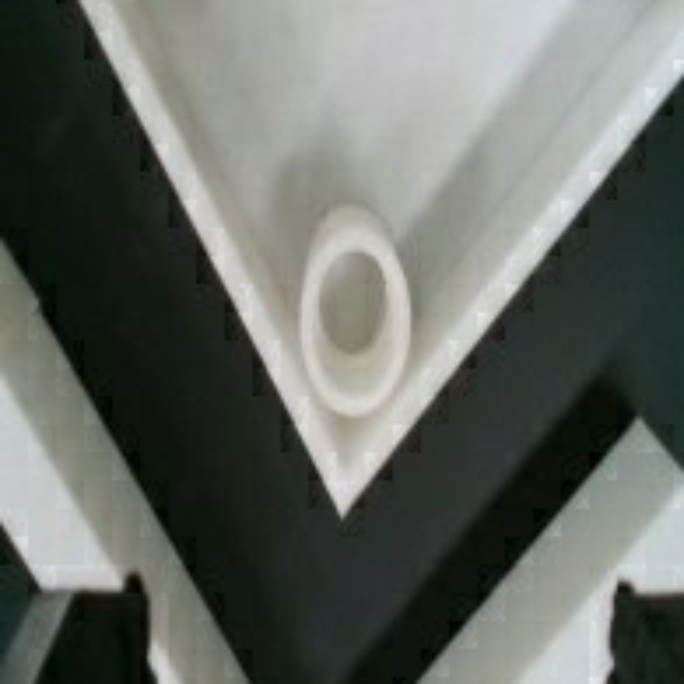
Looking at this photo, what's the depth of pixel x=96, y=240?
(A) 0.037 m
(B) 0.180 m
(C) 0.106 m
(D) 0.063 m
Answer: (B)
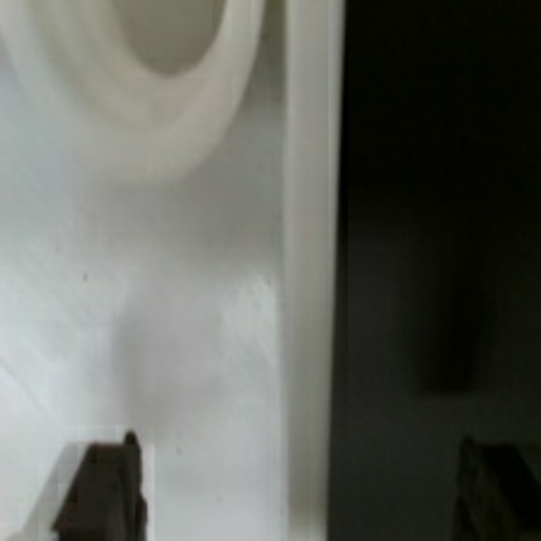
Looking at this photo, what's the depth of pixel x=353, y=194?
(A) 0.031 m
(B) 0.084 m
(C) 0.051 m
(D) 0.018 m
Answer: (B)
